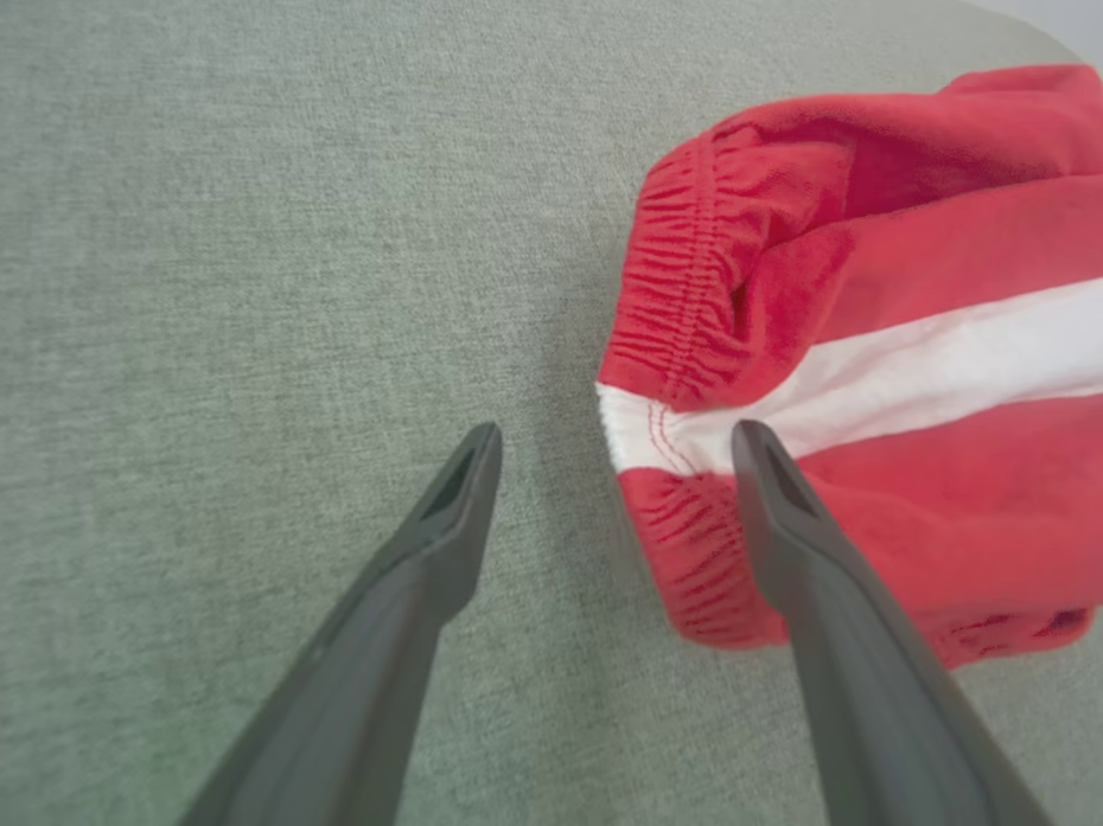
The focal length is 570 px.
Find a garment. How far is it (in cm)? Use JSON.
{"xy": [917, 364], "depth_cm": 13.0}
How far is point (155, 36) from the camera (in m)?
0.145
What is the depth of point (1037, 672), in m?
0.179
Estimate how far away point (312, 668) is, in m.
0.062
